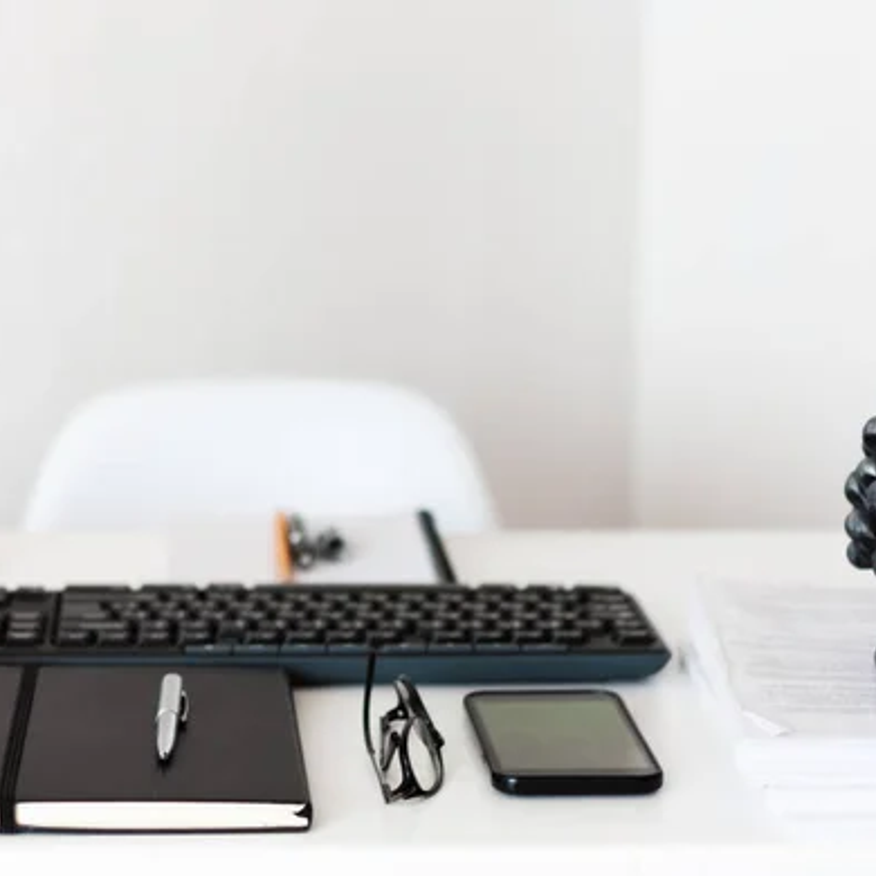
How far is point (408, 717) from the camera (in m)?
0.91
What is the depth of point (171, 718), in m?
0.92
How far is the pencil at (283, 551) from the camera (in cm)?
137.8
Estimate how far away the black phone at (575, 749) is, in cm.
92.0
